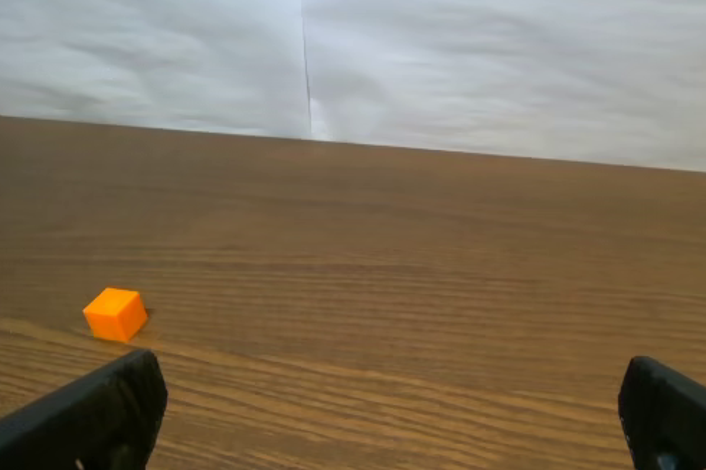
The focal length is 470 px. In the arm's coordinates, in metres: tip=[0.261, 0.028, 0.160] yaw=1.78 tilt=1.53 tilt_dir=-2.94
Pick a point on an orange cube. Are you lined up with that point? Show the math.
Orange cube: pixel (115, 315)
Spot straight below the gripper: below the picture
Offset right in the picture: about -0.194 m
Offset up in the picture: about 0.182 m
Picture right, in the arm's axes = (cos(yaw), sin(yaw)) = (cos(1.78), sin(1.78)) = (-0.208, 0.978)
Picture up, in the arm's axes = (-sin(yaw), cos(yaw)) = (-0.978, -0.208)
Move = offset right * picture right + offset up * picture up = -0.194 * (-0.208, 0.978) + 0.182 * (-0.978, -0.208) = (-0.138, -0.228) m
Goal = tip + move = (0.261, 0.028) + (-0.138, -0.228) = (0.123, -0.200) m
Length of the move = sqrt((-0.138)^2 + (-0.228)^2) = 0.267 m
Lined up (within 0.02 m)? 0.267 >= 0.02, so no
